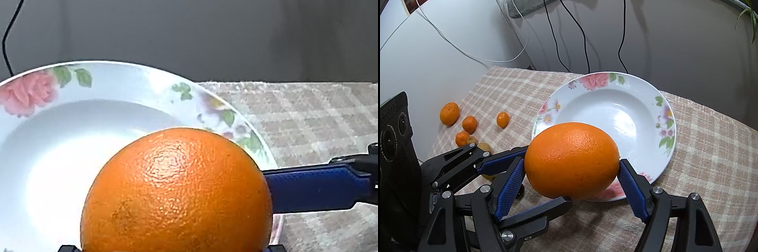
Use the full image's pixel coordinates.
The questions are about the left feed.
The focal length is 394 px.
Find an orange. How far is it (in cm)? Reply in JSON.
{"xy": [174, 194], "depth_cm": 10.8}
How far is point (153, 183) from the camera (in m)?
0.110
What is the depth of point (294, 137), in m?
0.298
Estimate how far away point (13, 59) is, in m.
0.431
